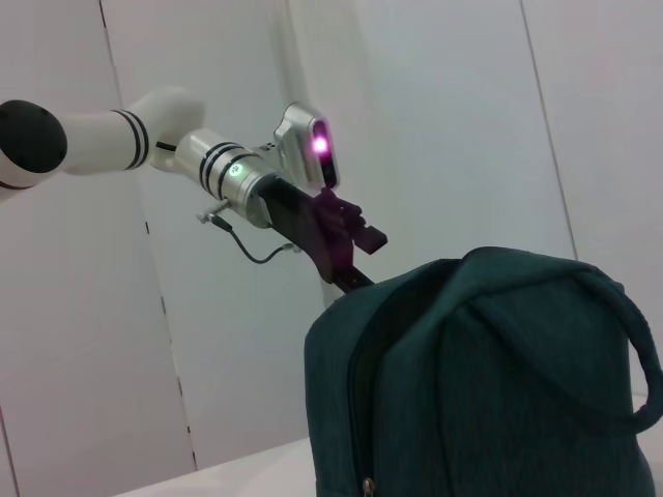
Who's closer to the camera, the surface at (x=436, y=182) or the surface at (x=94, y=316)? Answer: the surface at (x=436, y=182)
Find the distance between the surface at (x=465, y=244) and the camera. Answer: 0.89 m
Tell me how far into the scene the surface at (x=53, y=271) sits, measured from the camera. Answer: 1.39 m
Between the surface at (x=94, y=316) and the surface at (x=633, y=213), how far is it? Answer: 1.16 m
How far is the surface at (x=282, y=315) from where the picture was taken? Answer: 1.45 m
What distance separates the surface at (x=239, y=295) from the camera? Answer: 1.44 m
